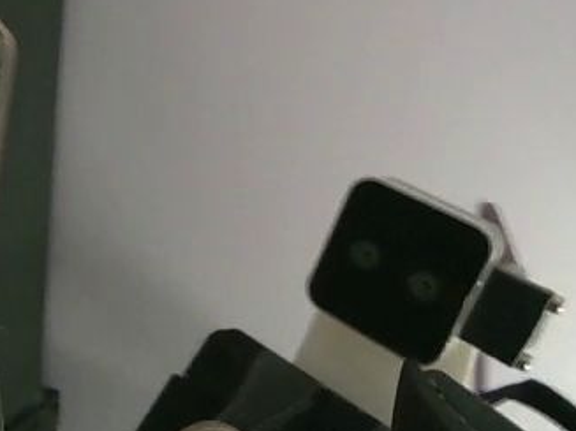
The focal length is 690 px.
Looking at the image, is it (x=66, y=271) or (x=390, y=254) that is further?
(x=66, y=271)

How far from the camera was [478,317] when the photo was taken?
194 millimetres

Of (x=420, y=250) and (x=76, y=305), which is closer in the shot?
(x=420, y=250)

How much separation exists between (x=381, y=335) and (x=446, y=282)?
0.075 ft

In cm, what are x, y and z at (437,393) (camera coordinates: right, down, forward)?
(1.7, 2.1, 8.5)

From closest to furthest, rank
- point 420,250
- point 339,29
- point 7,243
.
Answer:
point 420,250 → point 7,243 → point 339,29

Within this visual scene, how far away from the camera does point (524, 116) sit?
0.73 meters

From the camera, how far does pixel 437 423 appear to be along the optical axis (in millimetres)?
80

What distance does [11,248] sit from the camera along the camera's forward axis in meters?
0.60

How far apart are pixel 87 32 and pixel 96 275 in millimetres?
268

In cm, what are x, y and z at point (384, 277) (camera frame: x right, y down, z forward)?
(2.5, 1.6, 19.3)

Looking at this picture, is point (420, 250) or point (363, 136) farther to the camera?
point (363, 136)

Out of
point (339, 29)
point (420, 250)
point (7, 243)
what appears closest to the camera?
point (420, 250)

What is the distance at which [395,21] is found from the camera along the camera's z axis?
732 mm

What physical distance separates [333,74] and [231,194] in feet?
0.55

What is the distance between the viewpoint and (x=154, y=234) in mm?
736

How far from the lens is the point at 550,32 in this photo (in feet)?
2.39

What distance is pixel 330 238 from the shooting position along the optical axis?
0.20 meters

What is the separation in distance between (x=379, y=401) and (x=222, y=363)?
1.79 inches

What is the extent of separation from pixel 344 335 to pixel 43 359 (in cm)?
56.5

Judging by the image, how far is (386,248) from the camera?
0.631 feet

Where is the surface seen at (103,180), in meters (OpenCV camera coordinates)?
(-0.201, -0.038, 0.734)

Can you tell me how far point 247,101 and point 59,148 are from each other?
21.3 cm
